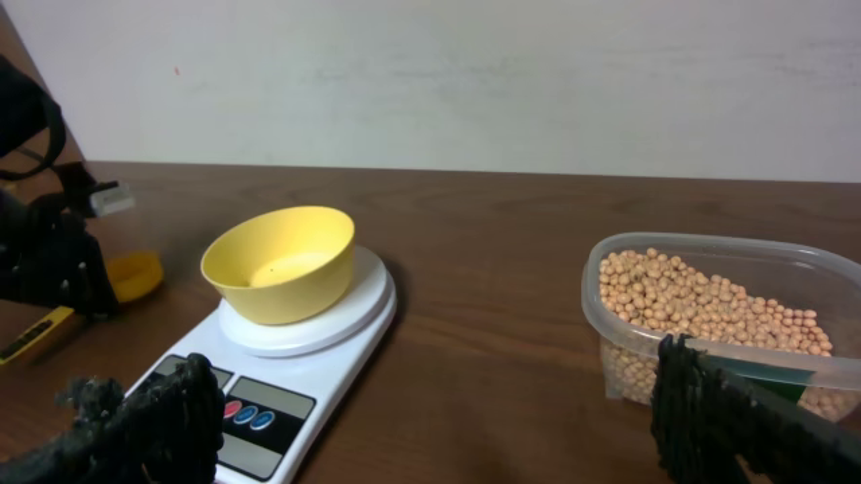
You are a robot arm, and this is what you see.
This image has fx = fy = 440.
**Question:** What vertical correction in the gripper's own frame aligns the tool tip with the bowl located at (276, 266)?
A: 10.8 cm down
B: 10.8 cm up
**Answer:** A

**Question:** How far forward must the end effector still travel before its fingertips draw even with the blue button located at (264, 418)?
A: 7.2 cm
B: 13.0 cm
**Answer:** B

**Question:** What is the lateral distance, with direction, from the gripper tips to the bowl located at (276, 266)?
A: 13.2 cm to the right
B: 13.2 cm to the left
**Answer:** B

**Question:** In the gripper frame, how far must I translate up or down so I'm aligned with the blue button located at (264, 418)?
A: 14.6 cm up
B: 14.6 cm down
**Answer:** B

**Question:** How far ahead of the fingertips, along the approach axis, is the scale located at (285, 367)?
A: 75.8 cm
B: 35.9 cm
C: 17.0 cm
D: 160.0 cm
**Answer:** C

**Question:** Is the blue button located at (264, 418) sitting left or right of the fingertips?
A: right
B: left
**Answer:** B

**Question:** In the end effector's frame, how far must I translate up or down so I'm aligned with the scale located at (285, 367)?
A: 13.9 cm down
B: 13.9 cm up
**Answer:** A

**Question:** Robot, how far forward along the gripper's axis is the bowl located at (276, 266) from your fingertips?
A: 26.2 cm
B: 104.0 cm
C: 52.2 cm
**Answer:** A

